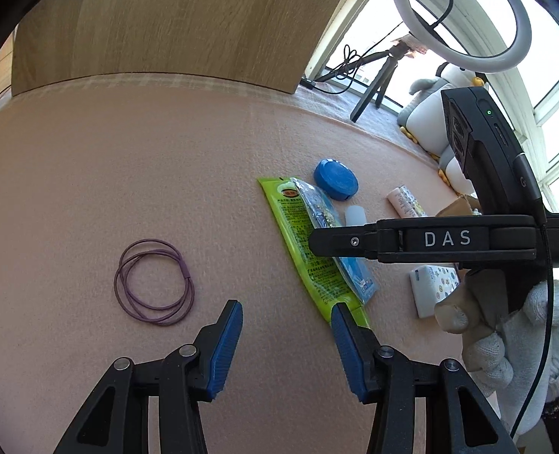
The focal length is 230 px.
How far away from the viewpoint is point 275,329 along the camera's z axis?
147 mm

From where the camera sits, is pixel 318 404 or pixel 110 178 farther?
pixel 110 178

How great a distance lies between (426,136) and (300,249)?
486 mm

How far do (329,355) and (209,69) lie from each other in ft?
1.250

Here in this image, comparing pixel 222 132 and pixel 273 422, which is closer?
pixel 273 422

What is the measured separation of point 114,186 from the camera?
153 millimetres

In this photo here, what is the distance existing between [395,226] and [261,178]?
141 millimetres

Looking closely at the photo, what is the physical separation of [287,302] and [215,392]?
0.099 meters

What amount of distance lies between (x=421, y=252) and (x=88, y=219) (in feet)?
0.696

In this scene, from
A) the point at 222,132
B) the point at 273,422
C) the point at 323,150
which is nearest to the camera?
the point at 273,422

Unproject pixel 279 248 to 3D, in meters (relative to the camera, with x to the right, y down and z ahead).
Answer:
(0.000, 0.017, 0.181)

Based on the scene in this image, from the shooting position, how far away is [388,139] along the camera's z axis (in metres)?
0.393

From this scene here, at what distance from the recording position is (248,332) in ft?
0.457

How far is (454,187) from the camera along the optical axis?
1.377 feet

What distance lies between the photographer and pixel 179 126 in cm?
21.1

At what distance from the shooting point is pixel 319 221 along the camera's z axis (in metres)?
0.176

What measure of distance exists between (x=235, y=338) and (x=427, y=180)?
1.436ft

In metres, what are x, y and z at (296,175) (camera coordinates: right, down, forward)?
(0.017, -0.052, 0.231)

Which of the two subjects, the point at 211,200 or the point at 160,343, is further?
the point at 211,200

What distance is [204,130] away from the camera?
0.220m

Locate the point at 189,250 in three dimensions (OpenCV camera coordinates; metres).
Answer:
(-0.063, 0.016, 0.153)

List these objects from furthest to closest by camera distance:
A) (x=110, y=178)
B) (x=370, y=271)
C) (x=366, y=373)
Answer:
(x=370, y=271), (x=110, y=178), (x=366, y=373)

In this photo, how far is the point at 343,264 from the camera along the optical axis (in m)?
0.163
